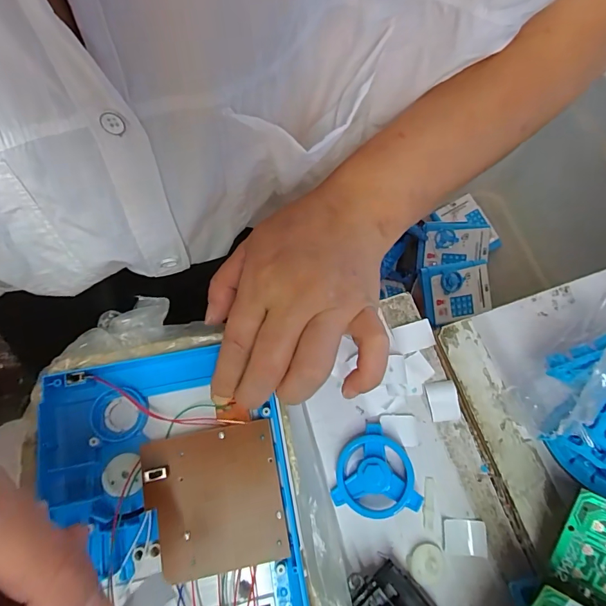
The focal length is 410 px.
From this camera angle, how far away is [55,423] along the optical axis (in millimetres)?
234

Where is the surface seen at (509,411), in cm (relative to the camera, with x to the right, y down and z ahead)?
(14.0, 7.3, 27.6)

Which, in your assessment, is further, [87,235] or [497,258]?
[497,258]

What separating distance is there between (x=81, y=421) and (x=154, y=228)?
0.397ft

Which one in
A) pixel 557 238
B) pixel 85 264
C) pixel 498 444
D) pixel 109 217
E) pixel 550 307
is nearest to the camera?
pixel 109 217

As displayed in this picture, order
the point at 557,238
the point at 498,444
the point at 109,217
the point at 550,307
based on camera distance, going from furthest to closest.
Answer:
1. the point at 557,238
2. the point at 550,307
3. the point at 498,444
4. the point at 109,217

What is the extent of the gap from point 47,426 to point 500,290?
112.8 centimetres

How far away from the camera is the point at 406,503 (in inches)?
9.75

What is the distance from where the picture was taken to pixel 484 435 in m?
0.271

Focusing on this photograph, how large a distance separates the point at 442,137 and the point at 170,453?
0.241 m

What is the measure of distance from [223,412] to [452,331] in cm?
16.9

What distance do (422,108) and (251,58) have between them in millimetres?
120

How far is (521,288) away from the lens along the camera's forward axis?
1079mm

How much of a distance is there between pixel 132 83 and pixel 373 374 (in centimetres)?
17.7

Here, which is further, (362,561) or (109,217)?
(362,561)

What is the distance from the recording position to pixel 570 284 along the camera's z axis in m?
0.311

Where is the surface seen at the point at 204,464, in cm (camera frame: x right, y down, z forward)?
(-5.6, 9.2, 23.2)

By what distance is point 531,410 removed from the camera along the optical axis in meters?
0.273

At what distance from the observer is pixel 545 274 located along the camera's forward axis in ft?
3.416

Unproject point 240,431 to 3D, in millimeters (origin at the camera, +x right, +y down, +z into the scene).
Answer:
(-37, 76, 240)

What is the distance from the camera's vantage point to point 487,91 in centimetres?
24.6

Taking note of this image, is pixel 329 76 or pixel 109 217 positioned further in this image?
pixel 329 76

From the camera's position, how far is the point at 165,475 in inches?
8.81
